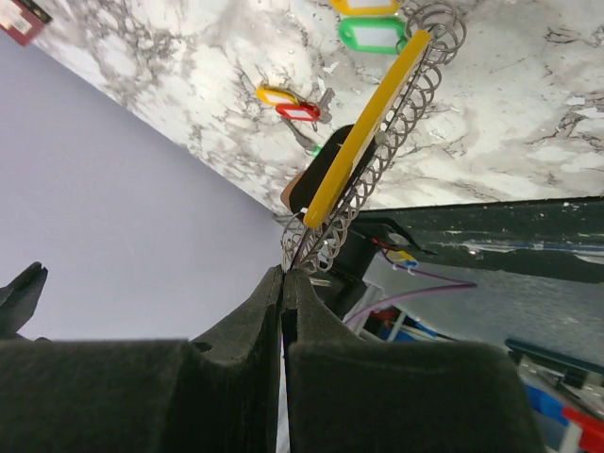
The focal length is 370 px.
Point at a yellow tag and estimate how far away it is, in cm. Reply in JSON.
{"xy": [368, 123], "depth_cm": 13.2}
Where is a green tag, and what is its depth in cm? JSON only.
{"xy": [373, 35], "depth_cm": 22.1}
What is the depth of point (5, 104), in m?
0.61
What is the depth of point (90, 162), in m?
0.66
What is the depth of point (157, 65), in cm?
42.0
